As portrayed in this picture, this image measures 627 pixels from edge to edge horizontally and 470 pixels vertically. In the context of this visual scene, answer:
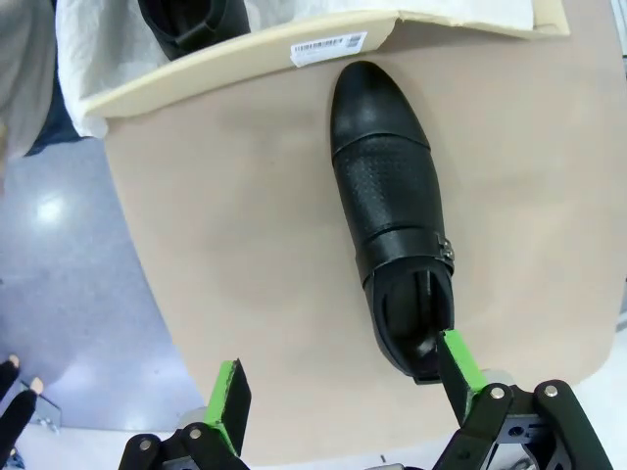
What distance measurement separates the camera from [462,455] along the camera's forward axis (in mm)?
72

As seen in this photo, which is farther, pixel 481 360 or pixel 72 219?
pixel 72 219

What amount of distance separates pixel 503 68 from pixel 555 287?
266 mm

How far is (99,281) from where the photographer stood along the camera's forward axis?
1.336 metres

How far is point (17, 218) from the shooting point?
4.027ft

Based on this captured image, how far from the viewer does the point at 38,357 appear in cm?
149.8

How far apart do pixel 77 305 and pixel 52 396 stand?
0.848 meters

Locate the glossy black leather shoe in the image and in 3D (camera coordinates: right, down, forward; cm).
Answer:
(387, 186), at (5.5, -4.2, 26.7)

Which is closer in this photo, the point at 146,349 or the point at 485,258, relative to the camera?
the point at 485,258

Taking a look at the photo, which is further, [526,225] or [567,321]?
[567,321]

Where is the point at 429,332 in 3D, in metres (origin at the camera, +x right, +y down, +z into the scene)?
(0.098, 0.078, 0.290)

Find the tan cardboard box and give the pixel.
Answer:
(224,64)

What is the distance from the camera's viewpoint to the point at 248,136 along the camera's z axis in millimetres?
307

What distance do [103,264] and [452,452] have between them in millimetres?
1543

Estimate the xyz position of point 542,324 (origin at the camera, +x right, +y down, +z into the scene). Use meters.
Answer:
(0.291, 0.107, 0.385)

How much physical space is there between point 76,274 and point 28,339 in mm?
673

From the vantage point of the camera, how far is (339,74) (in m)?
0.290

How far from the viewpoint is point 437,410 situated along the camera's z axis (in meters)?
0.424

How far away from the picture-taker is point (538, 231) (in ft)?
1.128
